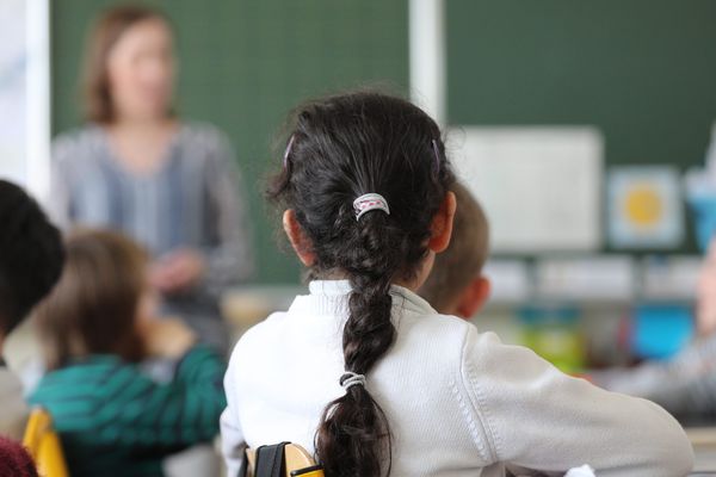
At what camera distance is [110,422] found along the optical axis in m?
3.93

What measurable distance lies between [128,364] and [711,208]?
4107 millimetres

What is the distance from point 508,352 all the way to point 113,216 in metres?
5.11

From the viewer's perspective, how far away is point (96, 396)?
3953 millimetres

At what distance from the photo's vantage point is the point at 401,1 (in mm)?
9414

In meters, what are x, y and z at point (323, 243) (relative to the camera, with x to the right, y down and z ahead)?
(-0.04, 0.01, 2.53)

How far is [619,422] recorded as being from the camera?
2396 millimetres

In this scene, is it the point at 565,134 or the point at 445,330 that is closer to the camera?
the point at 445,330

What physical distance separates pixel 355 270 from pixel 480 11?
717cm

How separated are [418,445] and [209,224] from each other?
5.20 metres

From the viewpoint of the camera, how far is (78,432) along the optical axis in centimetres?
389

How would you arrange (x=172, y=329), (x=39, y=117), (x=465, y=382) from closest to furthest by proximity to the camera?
(x=465, y=382) → (x=172, y=329) → (x=39, y=117)

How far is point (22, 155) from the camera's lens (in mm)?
9039

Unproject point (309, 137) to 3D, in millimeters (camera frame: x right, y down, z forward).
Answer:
(-58, -120, 2553)

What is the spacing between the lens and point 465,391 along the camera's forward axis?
2.32 m

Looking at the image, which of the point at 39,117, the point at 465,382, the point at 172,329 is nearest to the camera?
the point at 465,382

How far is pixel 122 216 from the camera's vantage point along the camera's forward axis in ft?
24.3

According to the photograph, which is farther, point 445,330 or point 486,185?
point 486,185

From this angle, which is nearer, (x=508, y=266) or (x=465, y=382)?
(x=465, y=382)

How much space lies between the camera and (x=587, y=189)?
32.1 feet

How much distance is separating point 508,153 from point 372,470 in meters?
7.45

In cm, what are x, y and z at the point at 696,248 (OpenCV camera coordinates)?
(154, 5, 973)

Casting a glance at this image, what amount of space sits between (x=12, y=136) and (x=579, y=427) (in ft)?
22.6
